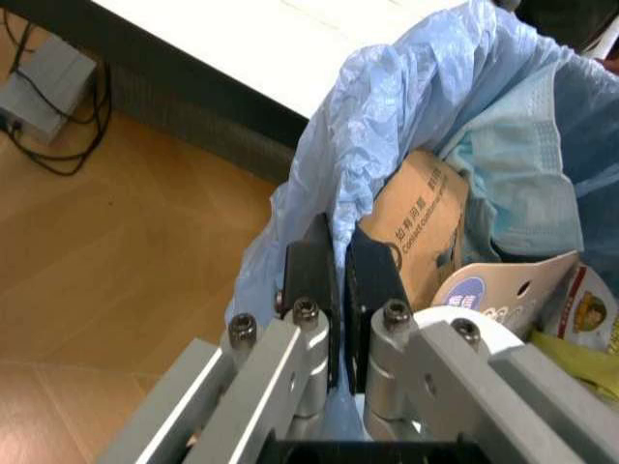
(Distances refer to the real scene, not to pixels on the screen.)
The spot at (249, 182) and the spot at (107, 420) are 68.6 cm apart.
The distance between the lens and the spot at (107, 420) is 70.8 cm.
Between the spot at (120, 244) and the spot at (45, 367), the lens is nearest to the spot at (45, 367).
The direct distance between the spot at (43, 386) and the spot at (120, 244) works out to 29.7 cm.
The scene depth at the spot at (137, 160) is 96.4 cm.
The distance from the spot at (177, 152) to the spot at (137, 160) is 12.7 cm.
